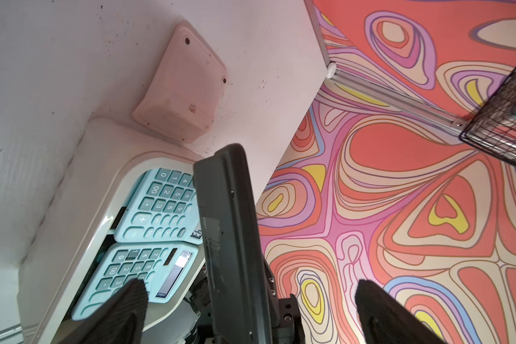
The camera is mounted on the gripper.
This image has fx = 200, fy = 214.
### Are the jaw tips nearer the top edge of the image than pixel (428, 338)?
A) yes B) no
A

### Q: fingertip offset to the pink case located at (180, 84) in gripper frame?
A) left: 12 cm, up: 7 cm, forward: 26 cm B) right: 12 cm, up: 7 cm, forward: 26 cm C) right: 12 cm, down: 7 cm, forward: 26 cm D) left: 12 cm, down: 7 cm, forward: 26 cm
A

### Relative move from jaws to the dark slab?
left: 2 cm, up: 0 cm, forward: 3 cm

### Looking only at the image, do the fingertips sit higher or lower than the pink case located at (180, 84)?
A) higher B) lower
B

